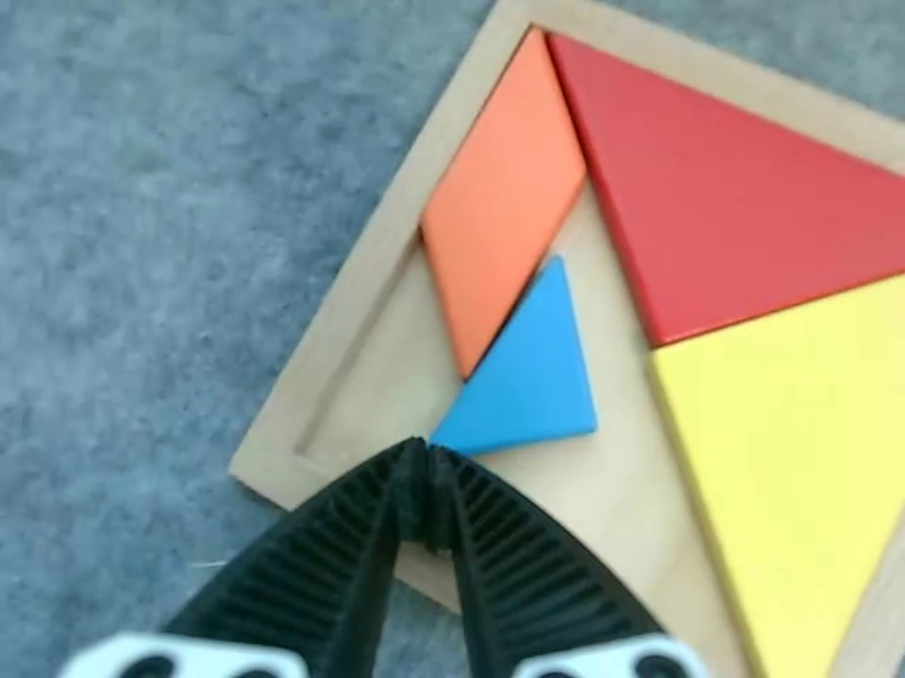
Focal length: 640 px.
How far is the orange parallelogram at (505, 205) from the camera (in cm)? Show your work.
Physical size ≈ 2.6 cm
Endpoints: (447, 171), (555, 235)
Size in pixels = √((555 - 447)² + (235 - 171)²) = 126 px
Distance from the camera = focal length × physical size / size in pixels = 640 × 2.6 / 126 = 13.2 cm
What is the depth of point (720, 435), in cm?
11.5
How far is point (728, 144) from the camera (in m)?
0.124
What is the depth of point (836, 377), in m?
0.115
